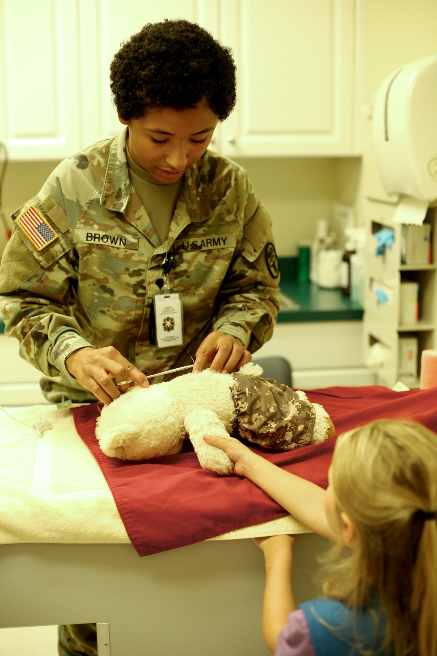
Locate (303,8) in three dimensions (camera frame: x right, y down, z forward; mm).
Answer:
(309, -1156, 2266)

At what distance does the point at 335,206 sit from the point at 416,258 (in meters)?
0.88

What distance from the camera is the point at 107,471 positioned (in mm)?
1017

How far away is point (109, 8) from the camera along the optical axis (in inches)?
86.7

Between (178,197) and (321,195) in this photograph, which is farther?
(321,195)

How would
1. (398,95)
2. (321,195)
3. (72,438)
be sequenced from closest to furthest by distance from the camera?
(72,438) < (398,95) < (321,195)

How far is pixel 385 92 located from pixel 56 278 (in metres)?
1.17

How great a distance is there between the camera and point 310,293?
8.43ft

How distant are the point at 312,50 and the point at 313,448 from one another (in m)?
1.75

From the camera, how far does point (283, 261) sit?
2832 mm

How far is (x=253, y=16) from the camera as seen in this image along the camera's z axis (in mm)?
2254

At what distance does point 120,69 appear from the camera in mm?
1093

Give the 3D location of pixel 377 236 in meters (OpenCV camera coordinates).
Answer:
(0.53, -0.31, 2.11)

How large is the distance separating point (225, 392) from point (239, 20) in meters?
1.71

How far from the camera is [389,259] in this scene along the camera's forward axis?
2064 millimetres

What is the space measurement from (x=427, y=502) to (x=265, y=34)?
2029 millimetres

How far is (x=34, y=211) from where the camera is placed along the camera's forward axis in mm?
1205

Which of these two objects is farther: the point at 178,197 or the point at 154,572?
the point at 178,197

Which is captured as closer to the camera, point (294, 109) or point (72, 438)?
point (72, 438)

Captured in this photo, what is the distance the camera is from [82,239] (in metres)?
1.22

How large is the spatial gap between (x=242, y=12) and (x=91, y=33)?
55 centimetres

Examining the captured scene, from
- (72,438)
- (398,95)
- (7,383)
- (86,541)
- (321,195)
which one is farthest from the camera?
(321,195)

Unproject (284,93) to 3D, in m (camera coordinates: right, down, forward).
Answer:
(0.25, -0.87, 2.33)
